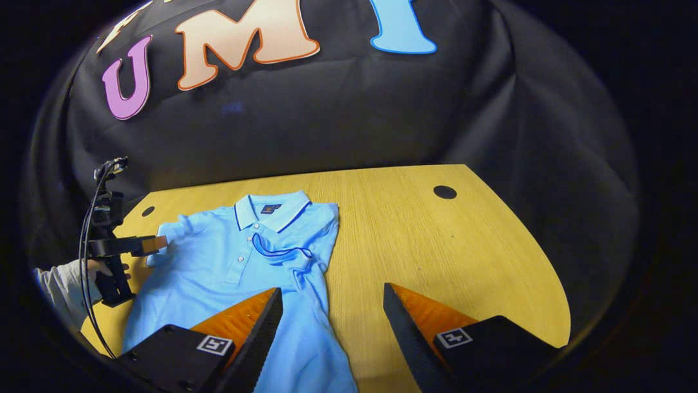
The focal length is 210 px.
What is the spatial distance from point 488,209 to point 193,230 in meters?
0.639

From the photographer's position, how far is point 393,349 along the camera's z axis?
168 mm

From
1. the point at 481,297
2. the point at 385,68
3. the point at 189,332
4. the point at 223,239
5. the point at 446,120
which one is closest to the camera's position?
the point at 189,332

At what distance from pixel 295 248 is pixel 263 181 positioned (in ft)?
1.004

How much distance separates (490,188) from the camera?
42.6cm

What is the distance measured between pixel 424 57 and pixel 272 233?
550 millimetres

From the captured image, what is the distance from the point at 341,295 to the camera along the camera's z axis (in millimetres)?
240

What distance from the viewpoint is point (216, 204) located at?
43.6cm

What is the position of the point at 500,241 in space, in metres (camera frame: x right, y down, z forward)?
(0.274, 0.086, 0.288)

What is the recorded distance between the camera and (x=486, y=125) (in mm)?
495

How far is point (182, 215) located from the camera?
1.212 ft

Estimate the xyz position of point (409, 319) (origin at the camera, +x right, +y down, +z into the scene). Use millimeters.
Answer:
(35, 76, 91)

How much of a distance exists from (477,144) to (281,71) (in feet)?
1.921

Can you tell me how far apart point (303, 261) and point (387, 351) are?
0.174m

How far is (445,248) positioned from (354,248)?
5.81 inches

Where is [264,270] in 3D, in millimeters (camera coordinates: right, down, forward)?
(-124, 127, 272)

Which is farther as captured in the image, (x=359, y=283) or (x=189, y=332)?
(x=359, y=283)

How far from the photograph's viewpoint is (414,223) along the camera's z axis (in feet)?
1.151

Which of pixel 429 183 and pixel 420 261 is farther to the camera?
pixel 429 183

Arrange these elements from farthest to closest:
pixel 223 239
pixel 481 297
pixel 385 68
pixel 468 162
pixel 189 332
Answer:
pixel 468 162, pixel 385 68, pixel 223 239, pixel 481 297, pixel 189 332

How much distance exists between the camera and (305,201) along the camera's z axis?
0.415 meters

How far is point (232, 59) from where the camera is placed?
30.2 cm
